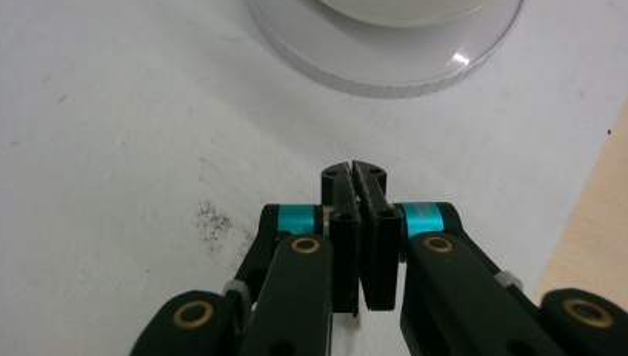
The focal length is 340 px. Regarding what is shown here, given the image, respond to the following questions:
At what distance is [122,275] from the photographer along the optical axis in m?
0.168

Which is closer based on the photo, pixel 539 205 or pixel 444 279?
pixel 444 279

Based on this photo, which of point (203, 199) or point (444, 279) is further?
point (203, 199)

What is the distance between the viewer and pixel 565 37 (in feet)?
0.664

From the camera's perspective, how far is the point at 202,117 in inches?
7.22

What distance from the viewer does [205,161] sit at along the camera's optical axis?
0.589ft

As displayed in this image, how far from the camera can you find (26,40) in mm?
185

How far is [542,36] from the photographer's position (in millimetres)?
202

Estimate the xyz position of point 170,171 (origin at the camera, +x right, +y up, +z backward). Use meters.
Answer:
(-0.077, 0.003, -0.178)

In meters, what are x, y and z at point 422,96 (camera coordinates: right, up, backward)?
(0.062, 0.047, -0.191)

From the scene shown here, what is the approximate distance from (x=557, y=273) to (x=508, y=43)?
0.453ft

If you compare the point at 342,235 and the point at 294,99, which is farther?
the point at 294,99

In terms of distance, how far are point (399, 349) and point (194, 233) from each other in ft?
0.391

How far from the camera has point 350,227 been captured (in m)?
0.083

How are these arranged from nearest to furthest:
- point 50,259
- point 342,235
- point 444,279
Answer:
point 444,279
point 342,235
point 50,259

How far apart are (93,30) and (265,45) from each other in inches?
3.85

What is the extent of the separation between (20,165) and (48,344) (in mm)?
92

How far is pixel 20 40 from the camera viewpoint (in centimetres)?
18.5

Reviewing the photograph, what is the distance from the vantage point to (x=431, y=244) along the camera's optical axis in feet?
0.244

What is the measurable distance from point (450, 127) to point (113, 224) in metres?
0.189

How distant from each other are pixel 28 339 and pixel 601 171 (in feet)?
1.076

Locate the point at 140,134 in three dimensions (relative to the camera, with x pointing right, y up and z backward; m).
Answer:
(-0.094, 0.023, -0.180)

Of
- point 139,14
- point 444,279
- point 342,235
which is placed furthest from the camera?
point 139,14
